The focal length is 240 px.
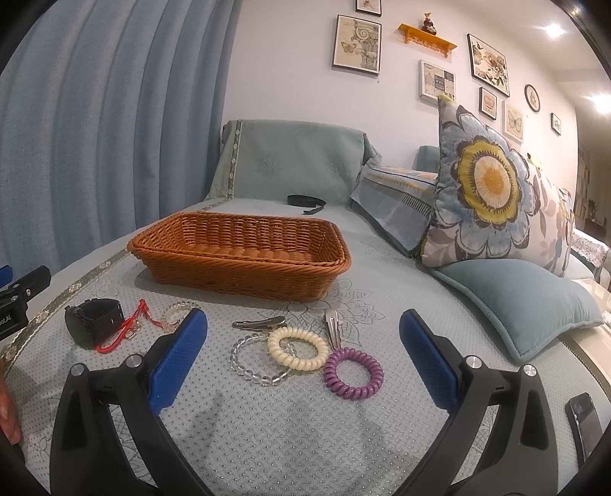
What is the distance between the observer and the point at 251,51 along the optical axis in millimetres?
1084

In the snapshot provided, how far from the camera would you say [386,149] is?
52.24 inches

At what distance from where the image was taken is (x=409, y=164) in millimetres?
1357

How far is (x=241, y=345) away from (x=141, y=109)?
32.93 inches

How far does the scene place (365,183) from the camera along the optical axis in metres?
1.089

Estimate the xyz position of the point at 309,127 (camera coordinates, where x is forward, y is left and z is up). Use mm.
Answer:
(1160, -23, 651)

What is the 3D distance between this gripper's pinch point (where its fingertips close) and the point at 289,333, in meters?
0.100

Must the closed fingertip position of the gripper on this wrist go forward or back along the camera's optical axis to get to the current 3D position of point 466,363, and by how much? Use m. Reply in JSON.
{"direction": "back", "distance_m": 0.070}

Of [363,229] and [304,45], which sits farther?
[304,45]

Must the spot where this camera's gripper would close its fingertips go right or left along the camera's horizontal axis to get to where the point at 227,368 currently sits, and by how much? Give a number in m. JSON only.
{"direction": "left", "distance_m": 0.068}

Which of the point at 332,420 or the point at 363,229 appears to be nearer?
the point at 332,420

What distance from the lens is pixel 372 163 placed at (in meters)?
1.153

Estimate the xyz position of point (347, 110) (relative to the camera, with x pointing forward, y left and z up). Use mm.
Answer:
(1243, -258, 835)

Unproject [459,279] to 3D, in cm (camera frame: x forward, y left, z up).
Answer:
(36.4, -28.7, -5.9)

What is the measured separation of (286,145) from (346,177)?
1.195 feet

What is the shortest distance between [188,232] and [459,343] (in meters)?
0.470

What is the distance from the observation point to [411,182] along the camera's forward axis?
2.156 ft

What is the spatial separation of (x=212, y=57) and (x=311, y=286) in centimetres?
131.5

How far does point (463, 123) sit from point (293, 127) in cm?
97.5

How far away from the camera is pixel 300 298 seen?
0.285 m

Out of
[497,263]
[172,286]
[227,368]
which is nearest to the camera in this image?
[227,368]

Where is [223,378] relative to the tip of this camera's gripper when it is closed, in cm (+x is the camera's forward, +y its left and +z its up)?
(3.5, 6.9, -7.2)

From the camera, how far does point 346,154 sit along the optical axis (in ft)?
3.862

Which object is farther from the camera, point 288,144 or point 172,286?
point 288,144

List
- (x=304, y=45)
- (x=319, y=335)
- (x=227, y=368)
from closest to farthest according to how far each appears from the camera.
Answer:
(x=227, y=368)
(x=319, y=335)
(x=304, y=45)

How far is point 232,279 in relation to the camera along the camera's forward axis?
26.5 cm

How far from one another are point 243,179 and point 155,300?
102.3cm
